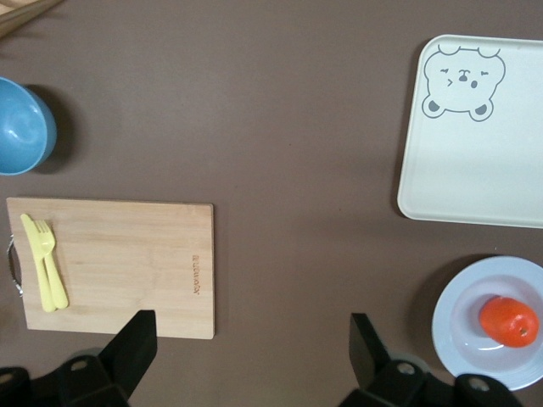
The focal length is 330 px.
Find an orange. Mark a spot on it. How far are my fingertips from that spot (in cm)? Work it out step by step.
Where the fingertips would meet: at (253, 331), depth ≈ 16.4 cm
Orange: at (507, 320), depth ≈ 50.3 cm
Ahead = object depth - fingertip depth = 50.3 - 16.4 = 33.9 cm
Right of the fingertips ≈ 37.1 cm
Down from the fingertips ≈ 11.2 cm
Total distance = sqrt(ahead^2 + right^2 + down^2) = sqrt(33.9^2 + 37.1^2 + 11.2^2) = 51.5 cm
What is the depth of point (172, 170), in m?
0.514
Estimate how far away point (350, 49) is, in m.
0.468
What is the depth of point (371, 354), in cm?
11.7
